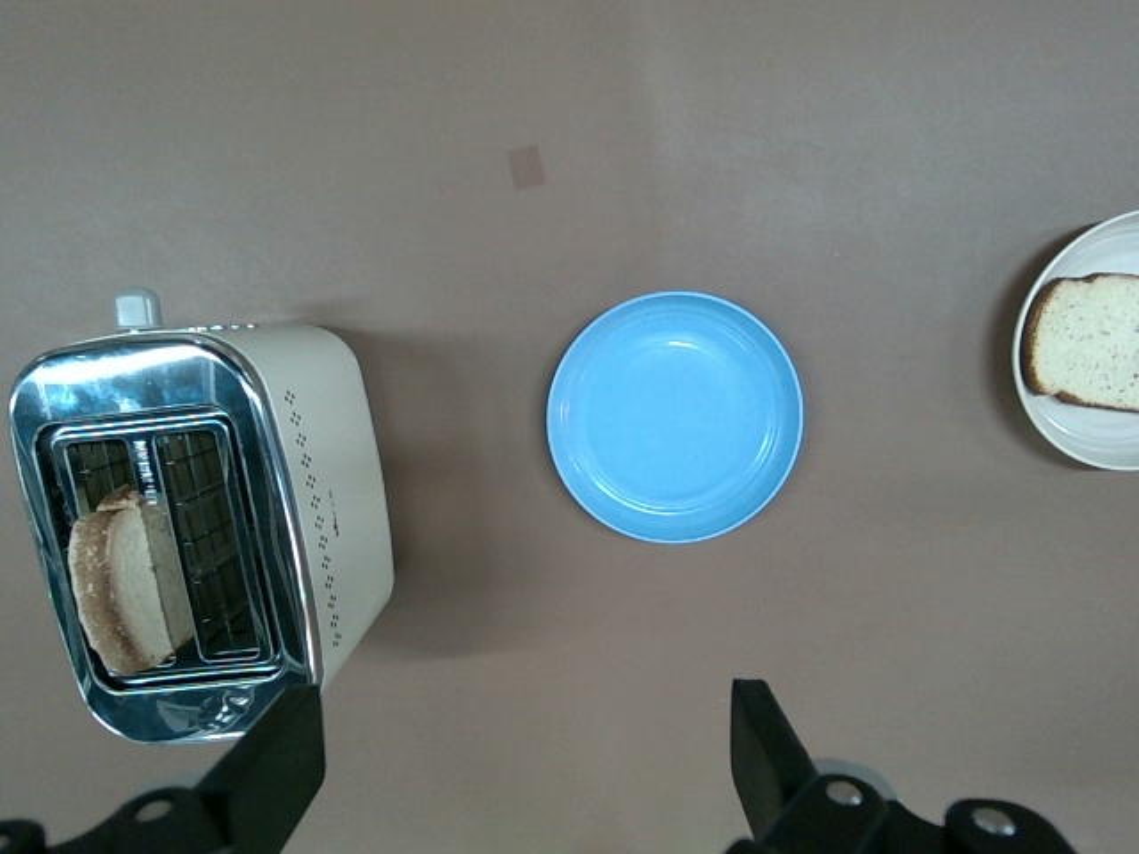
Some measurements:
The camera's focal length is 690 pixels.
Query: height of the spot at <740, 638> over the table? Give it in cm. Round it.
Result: Its height is 0 centimetres.
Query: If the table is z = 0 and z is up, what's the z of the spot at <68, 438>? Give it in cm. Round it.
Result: Its height is 18 centimetres.
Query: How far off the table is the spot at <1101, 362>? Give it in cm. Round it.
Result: Its height is 2 centimetres.
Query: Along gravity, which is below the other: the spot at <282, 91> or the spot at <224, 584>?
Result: The spot at <282, 91> is lower.
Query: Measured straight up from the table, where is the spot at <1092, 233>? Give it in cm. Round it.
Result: Its height is 3 centimetres.
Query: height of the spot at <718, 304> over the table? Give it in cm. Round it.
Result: It's 2 centimetres up.
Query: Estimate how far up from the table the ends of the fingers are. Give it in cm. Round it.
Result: I'd estimate 40 centimetres.
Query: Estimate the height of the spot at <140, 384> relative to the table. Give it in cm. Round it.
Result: It's 18 centimetres up.
